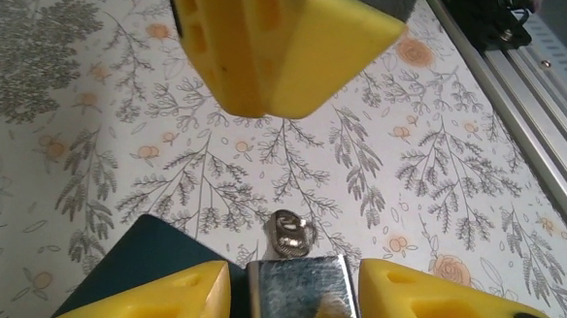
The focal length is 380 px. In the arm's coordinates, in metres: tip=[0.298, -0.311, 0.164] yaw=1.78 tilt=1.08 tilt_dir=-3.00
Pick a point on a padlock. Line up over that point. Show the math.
Padlock: at (304, 307)
Where the gripper would land: (293, 282)
Offset right in the image ~ 0.003 m
Offset up in the image ~ -0.006 m
Image right, in the arm's axes = (cos(yaw), sin(yaw)) = (cos(1.78), sin(1.78)) = (-0.208, 0.978)
Image up, in the arm's axes = (-sin(yaw), cos(yaw)) = (-0.978, -0.208)
Move = offset right * image right + offset up * image up = 0.003 * (-0.208, 0.978) + (-0.006) * (-0.978, -0.208) = (0.005, 0.004) m
New position = tip + move = (0.298, -0.311) + (0.005, 0.004) = (0.303, -0.307) m
Distance to move = sqrt(0.005**2 + 0.004**2) = 0.006 m
Lined up before the move (within 0.02 m)? 0.006 < 0.02, so yes
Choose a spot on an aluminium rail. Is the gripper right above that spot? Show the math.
Aluminium rail: at (517, 120)
Where the gripper would land: (293, 282)
Offset right in the image ~ 0.230 m
Offset up in the image ~ 0.189 m
Image right, in the arm's axes = (cos(yaw), sin(yaw)) = (cos(1.78), sin(1.78)) = (-0.208, 0.978)
Image up, in the arm's axes = (-sin(yaw), cos(yaw)) = (-0.978, -0.208)
Move = offset right * image right + offset up * image up = 0.230 * (-0.208, 0.978) + 0.189 * (-0.978, -0.208) = (-0.233, 0.186) m
New position = tip + move = (0.298, -0.311) + (-0.233, 0.186) = (0.065, -0.125) m
Distance to move = sqrt((-0.233)**2 + 0.186**2) = 0.298 m
Lined up (within 0.02 m)? 0.298 >= 0.02, so no
